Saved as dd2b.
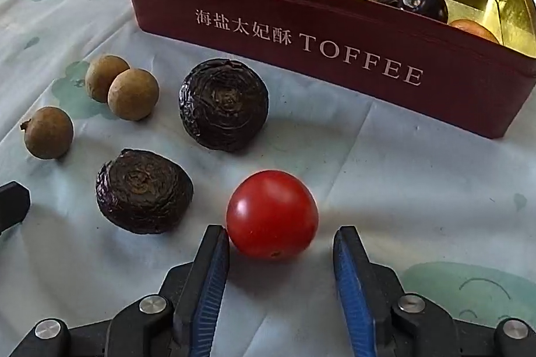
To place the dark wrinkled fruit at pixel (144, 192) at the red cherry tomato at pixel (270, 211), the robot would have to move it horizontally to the right in the image.
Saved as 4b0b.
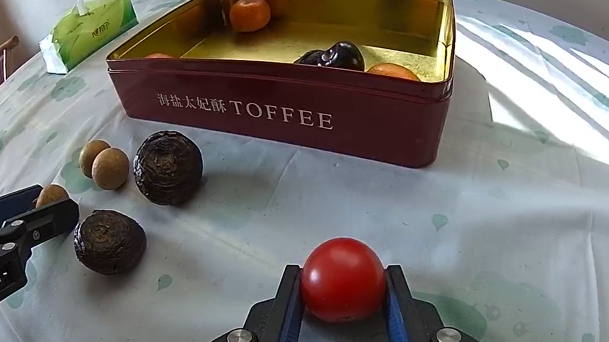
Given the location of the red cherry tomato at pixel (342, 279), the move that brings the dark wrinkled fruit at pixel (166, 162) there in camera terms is 3.5in right, 1.7in down and 1.6in back.
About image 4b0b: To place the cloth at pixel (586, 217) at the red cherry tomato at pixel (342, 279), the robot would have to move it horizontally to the left in the image.
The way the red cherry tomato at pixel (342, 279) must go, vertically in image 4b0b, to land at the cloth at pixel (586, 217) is up.
